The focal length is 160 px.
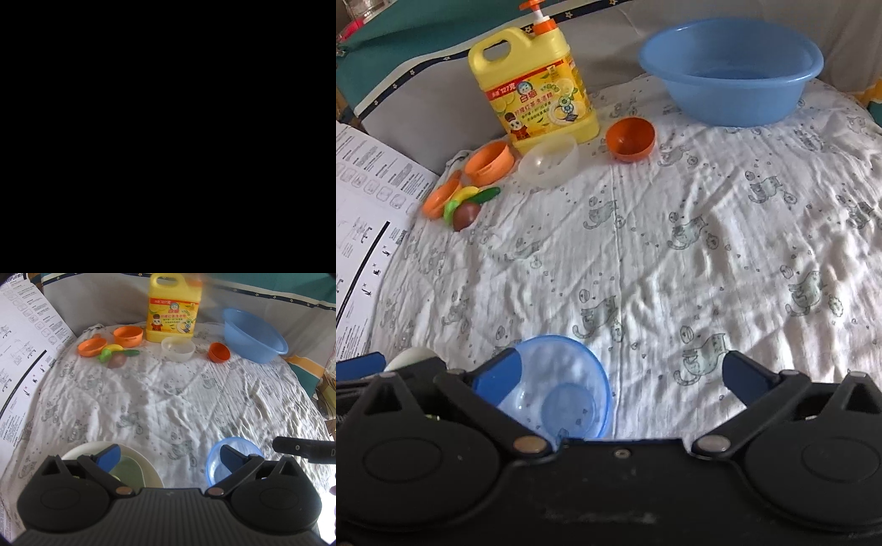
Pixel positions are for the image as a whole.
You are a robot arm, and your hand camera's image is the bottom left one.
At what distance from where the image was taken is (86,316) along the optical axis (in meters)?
0.499

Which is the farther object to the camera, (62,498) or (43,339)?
(43,339)

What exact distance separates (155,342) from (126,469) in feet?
1.296

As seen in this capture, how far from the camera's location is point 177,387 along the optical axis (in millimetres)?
353

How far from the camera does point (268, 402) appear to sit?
14.10 inches

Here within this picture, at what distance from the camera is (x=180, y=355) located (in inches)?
14.86

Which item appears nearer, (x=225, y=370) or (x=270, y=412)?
(x=270, y=412)

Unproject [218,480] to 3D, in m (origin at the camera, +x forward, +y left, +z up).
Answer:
(0.228, -0.081, -0.120)

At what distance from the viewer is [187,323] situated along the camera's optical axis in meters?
0.419

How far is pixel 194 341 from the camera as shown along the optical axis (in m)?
0.483

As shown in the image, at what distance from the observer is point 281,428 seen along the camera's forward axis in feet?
0.993

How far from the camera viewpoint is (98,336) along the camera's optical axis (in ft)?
1.510

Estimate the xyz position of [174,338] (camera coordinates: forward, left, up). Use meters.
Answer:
(0.427, -0.016, 0.205)

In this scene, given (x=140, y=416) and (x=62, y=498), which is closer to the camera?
(x=62, y=498)

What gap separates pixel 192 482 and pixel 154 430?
0.112 m

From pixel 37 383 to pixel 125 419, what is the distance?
0.309 m

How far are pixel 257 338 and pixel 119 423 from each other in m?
0.642
